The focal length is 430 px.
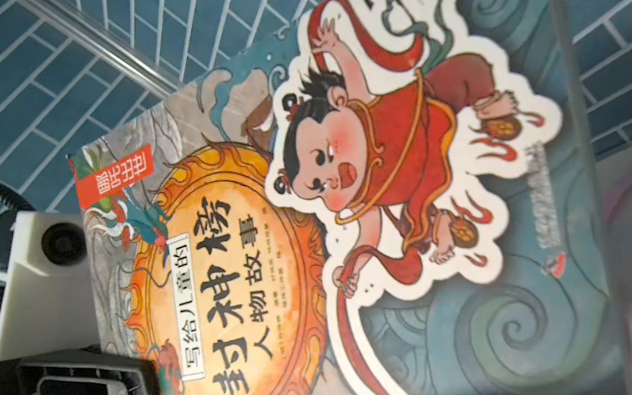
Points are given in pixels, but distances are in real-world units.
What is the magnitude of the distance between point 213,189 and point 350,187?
0.231 feet

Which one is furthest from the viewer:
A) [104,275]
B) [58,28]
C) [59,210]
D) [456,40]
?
[58,28]

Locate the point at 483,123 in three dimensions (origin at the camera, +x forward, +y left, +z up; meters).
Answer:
(0.113, -0.046, 0.019)

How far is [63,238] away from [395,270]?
21.5 centimetres

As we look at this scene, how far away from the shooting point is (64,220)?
276mm

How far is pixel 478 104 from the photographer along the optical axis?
0.12 m

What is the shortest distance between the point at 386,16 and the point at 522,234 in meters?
0.08

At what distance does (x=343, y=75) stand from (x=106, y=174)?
0.485 ft

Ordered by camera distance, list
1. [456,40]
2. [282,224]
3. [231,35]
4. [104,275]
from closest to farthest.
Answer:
[456,40] < [282,224] < [104,275] < [231,35]

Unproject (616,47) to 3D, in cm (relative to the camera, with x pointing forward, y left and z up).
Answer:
(41.7, -31.5, 15.2)

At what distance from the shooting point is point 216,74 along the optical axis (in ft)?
0.65

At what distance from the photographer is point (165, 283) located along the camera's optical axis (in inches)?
8.20

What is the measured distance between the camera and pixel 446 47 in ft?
0.41

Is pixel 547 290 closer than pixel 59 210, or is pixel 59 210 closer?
pixel 547 290

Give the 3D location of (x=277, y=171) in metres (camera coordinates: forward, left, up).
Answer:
(0.168, 0.012, 0.007)

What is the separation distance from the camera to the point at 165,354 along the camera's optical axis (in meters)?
0.20

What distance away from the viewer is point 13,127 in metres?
0.82

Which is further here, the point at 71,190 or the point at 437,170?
the point at 71,190

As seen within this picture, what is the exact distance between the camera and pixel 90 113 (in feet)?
2.85

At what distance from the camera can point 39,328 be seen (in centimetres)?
27.0

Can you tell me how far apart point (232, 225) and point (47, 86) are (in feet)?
2.59

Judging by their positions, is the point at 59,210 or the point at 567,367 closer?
the point at 567,367

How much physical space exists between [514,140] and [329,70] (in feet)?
0.23
